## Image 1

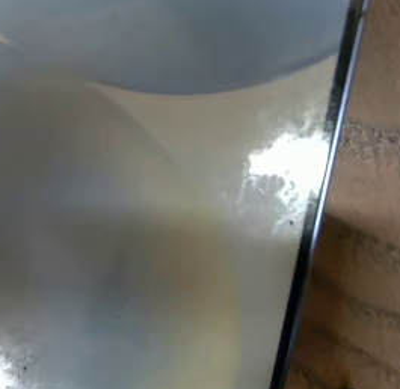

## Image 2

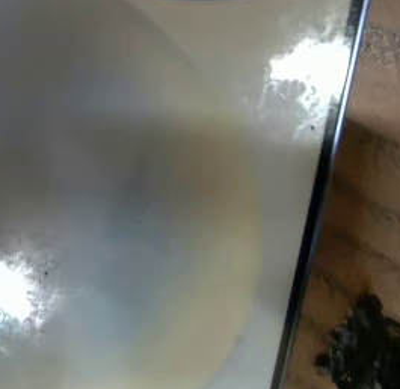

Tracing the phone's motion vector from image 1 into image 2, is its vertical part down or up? up
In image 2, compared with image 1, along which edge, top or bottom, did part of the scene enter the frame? bottom
